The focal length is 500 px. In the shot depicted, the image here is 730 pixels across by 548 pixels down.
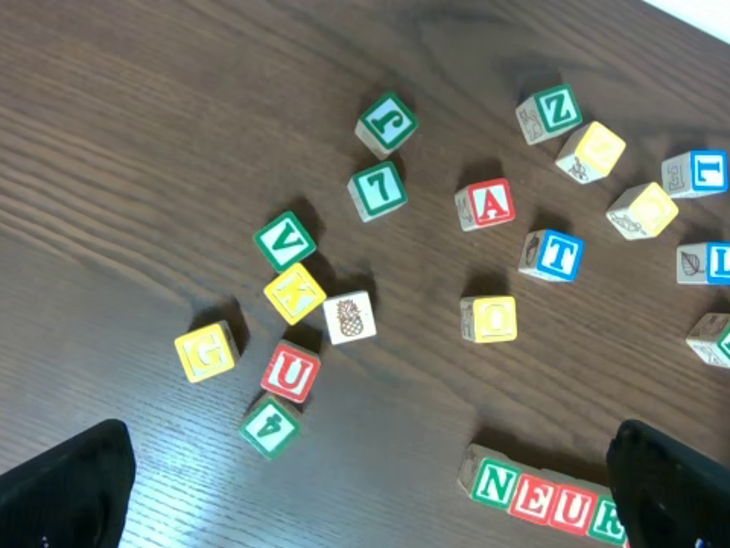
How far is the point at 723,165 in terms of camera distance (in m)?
0.36

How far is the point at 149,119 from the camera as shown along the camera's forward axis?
0.34 metres

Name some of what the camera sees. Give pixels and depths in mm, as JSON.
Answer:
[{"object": "pineapple block", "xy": [350, 317], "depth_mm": 325}]

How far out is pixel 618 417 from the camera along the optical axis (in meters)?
0.38

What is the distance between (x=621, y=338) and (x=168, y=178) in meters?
0.36

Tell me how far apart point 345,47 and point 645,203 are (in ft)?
0.80

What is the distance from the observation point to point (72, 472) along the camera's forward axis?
0.252ft

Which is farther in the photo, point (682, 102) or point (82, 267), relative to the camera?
point (682, 102)

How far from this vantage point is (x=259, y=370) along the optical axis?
0.35 metres

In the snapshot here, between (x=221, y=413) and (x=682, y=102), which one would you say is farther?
(x=682, y=102)

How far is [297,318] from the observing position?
321mm

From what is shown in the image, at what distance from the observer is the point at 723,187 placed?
0.36 metres

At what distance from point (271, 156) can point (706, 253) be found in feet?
1.07

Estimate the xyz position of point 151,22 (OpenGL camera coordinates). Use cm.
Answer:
(-14.9, 17.6, -34.3)

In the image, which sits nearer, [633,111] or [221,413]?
[221,413]

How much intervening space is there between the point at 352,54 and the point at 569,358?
0.28 meters

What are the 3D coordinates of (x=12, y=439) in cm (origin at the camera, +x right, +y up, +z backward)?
(-23.3, -10.9, -32.5)

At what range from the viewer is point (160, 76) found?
343mm
